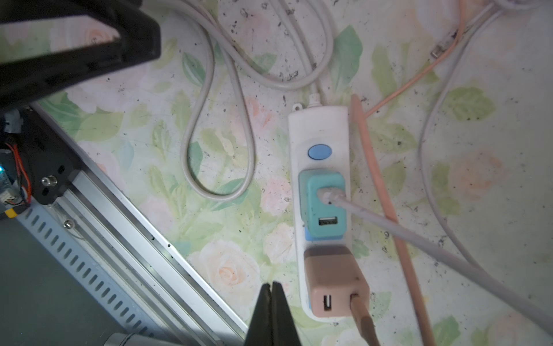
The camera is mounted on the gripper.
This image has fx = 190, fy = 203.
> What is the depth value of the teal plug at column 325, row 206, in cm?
Close to 12.7 centimeters.
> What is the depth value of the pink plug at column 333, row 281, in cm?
Close to 13.4 centimeters.
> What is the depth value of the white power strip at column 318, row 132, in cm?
Close to 16.3 centimeters.
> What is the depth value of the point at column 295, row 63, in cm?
Close to 18.6 centimeters.
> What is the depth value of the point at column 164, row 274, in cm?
Close to 23.4 centimeters.
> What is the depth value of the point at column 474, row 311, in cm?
Close to 20.1 centimeters.
